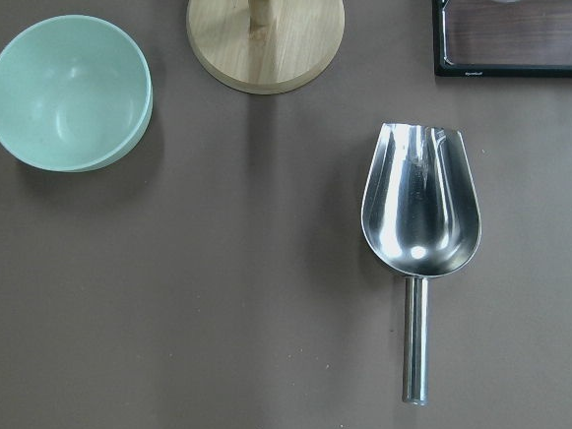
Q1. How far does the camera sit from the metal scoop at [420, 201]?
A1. About 39cm.

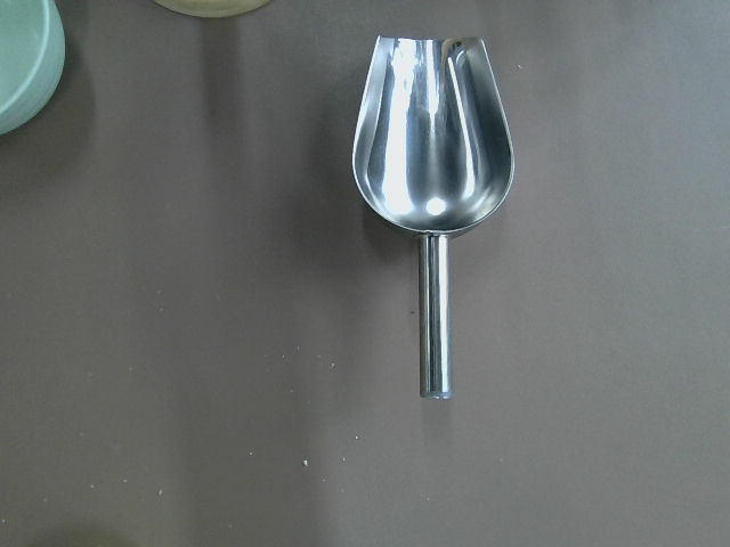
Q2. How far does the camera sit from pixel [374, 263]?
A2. About 36cm.

